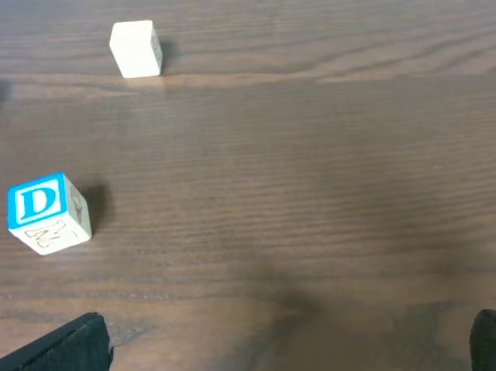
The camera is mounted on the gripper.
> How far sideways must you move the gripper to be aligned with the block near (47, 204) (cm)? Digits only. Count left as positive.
12.6
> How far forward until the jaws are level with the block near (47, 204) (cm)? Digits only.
10.5
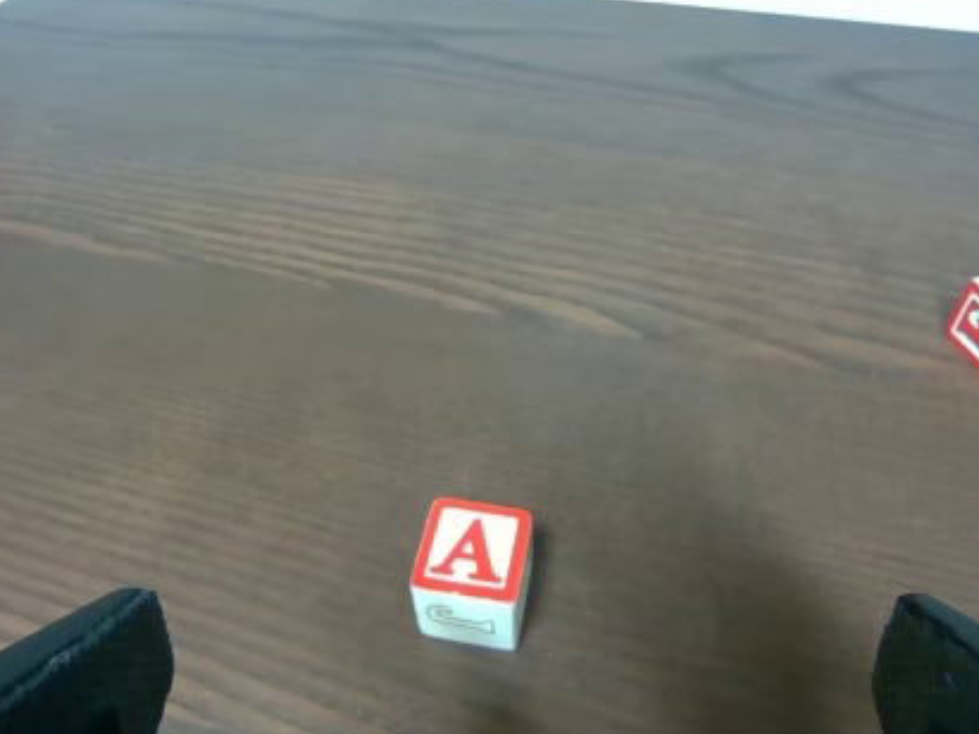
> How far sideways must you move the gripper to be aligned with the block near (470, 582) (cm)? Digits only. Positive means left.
1.2
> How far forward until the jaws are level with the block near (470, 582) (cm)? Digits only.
9.3
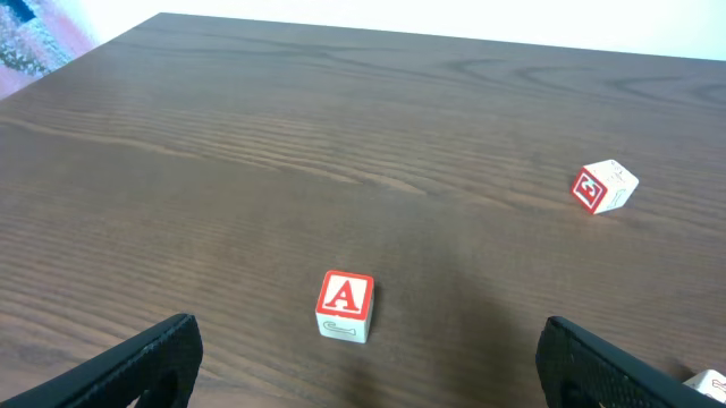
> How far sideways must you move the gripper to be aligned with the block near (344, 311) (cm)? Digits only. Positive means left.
1.2
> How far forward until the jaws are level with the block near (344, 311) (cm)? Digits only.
9.3
